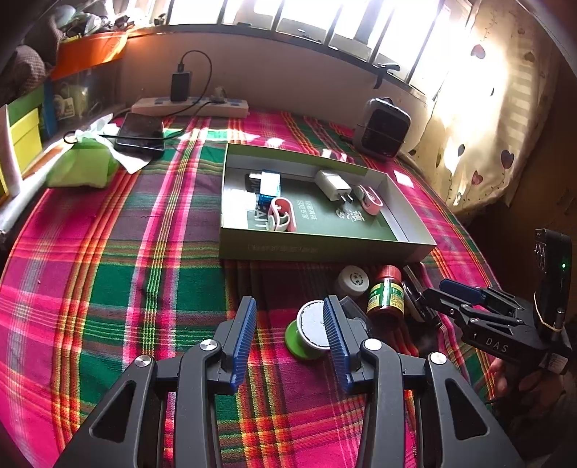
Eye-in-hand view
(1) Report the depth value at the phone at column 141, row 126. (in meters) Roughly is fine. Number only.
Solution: 0.27
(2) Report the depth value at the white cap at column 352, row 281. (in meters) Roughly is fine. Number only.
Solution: 0.18
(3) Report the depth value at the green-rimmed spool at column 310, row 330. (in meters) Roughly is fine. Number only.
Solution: 0.12
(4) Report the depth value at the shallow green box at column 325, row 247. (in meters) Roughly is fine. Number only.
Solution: 0.19
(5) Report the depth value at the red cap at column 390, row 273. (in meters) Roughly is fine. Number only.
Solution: 0.18
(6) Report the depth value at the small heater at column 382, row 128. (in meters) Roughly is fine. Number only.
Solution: 0.42
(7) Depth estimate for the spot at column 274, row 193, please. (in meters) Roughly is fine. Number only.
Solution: 0.23
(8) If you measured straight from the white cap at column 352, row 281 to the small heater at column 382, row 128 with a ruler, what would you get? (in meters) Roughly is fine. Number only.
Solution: 0.39
